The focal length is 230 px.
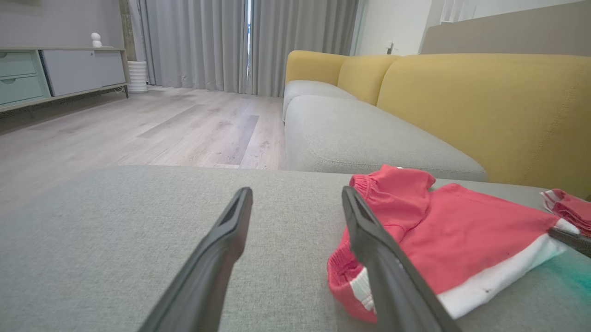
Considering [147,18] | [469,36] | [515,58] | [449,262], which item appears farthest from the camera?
[147,18]

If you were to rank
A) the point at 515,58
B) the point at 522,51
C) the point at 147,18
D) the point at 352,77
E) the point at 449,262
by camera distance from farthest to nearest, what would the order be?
the point at 147,18 → the point at 352,77 → the point at 522,51 → the point at 515,58 → the point at 449,262

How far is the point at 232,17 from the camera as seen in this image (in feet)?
9.89

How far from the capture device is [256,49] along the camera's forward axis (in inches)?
126.22

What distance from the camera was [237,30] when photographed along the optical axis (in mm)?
3085

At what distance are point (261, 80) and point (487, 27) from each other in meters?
2.83

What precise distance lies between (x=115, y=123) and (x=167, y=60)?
2060mm

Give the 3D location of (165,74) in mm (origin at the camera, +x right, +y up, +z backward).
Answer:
(-1883, 1480, -3243)

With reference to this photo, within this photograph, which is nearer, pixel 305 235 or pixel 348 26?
pixel 305 235

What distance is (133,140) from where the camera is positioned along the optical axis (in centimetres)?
138.9

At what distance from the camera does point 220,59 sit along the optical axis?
3228 millimetres

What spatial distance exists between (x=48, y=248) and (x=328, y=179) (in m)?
0.36

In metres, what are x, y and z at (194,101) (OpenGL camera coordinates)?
(-1.164, 0.865, -2.601)

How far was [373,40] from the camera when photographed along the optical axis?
246.8cm

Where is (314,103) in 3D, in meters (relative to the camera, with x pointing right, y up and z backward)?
(0.100, 0.384, -1.193)

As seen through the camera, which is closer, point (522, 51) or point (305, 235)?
point (305, 235)

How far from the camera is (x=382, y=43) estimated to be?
2227 mm

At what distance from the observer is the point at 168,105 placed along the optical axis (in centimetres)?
226.3

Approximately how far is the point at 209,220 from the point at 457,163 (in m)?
0.68

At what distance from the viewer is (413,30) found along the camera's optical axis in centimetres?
169.0

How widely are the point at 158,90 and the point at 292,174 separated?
336.1 cm

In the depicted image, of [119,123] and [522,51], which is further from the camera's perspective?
[119,123]

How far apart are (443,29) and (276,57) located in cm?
236.3
